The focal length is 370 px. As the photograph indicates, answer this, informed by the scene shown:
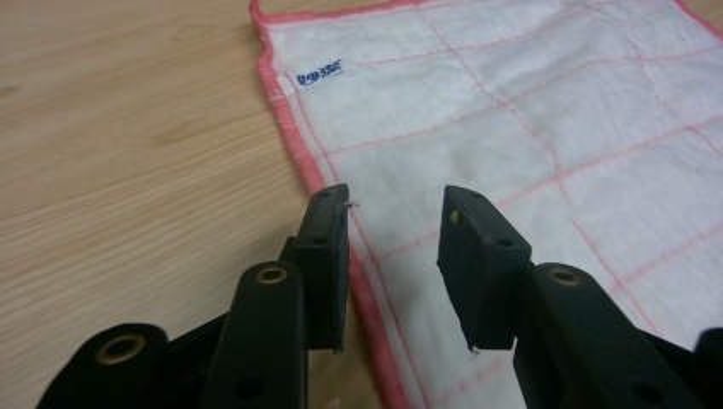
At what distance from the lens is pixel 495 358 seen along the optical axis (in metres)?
0.11

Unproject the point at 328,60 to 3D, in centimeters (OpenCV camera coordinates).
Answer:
(-1.5, -6.9, 17.6)

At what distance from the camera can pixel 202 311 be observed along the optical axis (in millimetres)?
112

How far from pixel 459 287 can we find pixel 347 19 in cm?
16.3

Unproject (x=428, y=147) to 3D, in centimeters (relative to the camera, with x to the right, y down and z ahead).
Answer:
(2.9, -2.4, 15.6)

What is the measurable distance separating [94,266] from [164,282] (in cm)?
2.3

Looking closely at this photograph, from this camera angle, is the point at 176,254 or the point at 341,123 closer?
the point at 176,254

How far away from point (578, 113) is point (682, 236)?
6.9cm

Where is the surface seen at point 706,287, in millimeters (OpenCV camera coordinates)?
(127, 31, 135)

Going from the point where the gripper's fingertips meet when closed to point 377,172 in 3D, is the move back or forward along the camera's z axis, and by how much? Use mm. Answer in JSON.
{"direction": "forward", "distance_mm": 33}

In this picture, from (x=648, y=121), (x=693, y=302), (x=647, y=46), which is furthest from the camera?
(x=647, y=46)

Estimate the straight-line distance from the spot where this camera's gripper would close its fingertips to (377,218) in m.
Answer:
0.02

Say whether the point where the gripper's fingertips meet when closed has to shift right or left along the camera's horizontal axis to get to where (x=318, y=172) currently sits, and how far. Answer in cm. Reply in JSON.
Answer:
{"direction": "left", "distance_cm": 2.7}

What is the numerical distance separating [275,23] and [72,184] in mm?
118

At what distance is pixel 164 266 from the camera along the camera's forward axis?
11.8 centimetres

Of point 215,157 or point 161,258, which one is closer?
point 161,258

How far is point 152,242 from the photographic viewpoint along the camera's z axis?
12.1cm

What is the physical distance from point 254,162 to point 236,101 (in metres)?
0.03

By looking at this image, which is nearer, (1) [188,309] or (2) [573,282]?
(2) [573,282]

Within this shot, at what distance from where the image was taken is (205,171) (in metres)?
0.14

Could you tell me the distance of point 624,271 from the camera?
0.440ft

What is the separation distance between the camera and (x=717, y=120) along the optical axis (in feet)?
0.61

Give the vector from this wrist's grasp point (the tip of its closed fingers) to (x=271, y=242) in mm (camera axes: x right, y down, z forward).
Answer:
(-41, 7, 14)

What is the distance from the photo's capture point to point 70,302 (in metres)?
0.11

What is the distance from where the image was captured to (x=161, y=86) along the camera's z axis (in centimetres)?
15.7

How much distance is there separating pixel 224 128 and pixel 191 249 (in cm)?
5.3

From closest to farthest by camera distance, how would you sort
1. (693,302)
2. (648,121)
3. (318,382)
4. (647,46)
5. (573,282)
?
(573,282), (318,382), (693,302), (648,121), (647,46)
